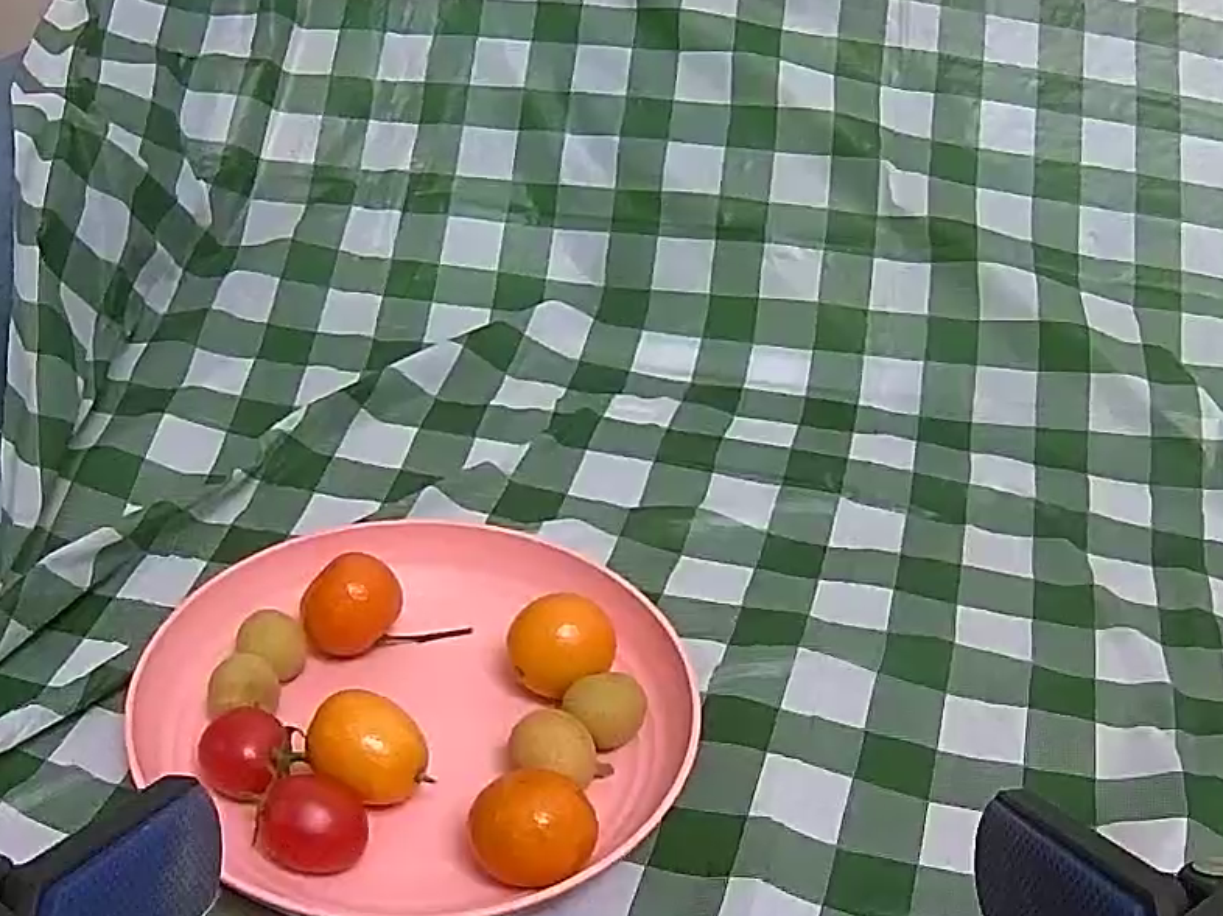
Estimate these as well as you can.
1. Not the length, the width: how wide is the orange fruit located at [529, 828]? Round it. Tell me briefly.
Just about 0.04 meters.
2. Identify the one closer to the camera: the pink plate located at [417, 877] or the green-and-white checked cloth located at [1169, 252]. Tell me briefly.
The pink plate, by the look of it.
3. Find the depth of the orange fruit located at [529, 828]. Round it. Tell me briefly.
0.34 meters.
